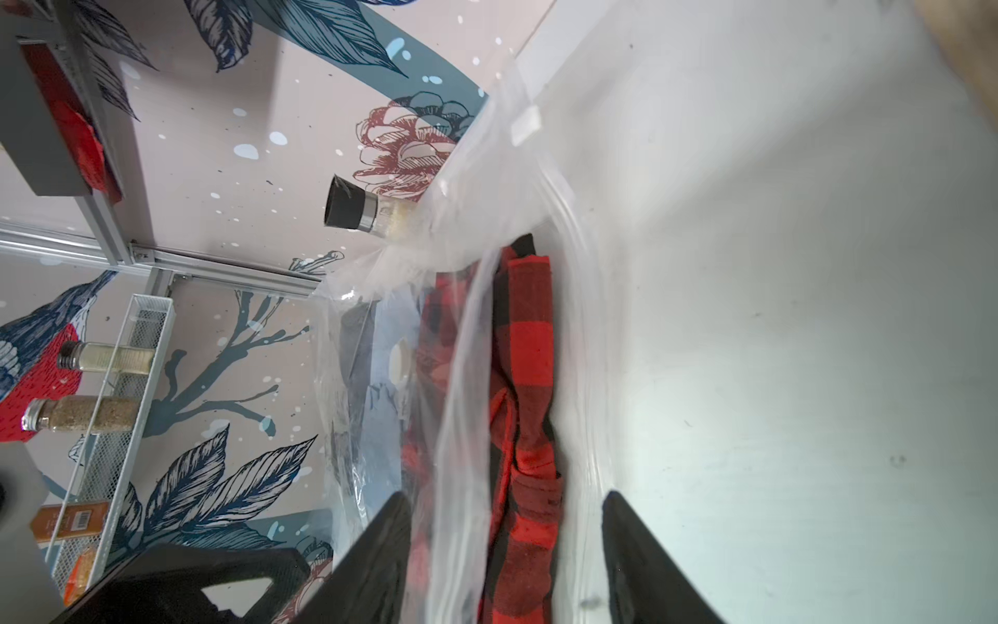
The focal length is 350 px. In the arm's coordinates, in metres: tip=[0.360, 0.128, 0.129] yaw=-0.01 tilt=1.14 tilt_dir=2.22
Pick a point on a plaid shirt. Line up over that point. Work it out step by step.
Plaid shirt: at (523, 351)
Where the gripper would land: (709, 482)
Offset right in the picture ≈ -0.090 m
Offset up in the picture ≈ 0.069 m
Picture right, in the arm's axes = (cos(yaw), sin(yaw)) = (cos(-0.01), sin(-0.01)) = (1.000, -0.010)
Picture up, in the arm's axes = (-sin(yaw), cos(yaw)) = (0.010, 1.000)
Move = offset right × picture right + offset up × picture up = -0.090 × (1.000, -0.010) + 0.069 × (0.010, 1.000) = (-0.089, 0.070) m
Goal = tip + move = (0.360, 0.128) + (-0.089, 0.070) = (0.271, 0.198) m
Distance to move = √((-0.089)² + 0.070²) = 0.113 m
Lined up to begin with (within 0.02 m)? 0.113 ≥ 0.02, so no
